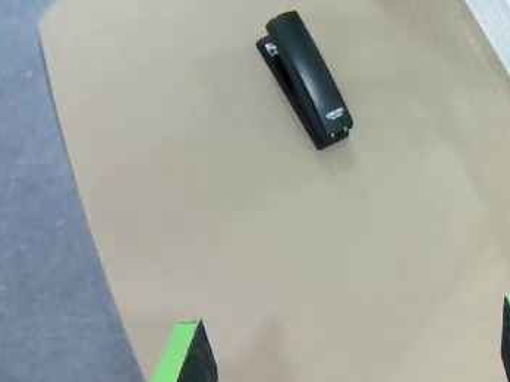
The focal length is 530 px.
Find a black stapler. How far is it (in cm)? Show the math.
Location: (287, 47)
Edges: (271, 19), (338, 141)
Span in pixels = sqrt((338 - 271)^2 + (141 - 19)^2) = 139 px
True span: about 11.9 cm
Distance = focal length * true span / span in pixels = 530 * 11.9 / 139 = 45.4 cm
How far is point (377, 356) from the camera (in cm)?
42.4
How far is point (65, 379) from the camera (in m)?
1.17
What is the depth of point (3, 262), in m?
1.23
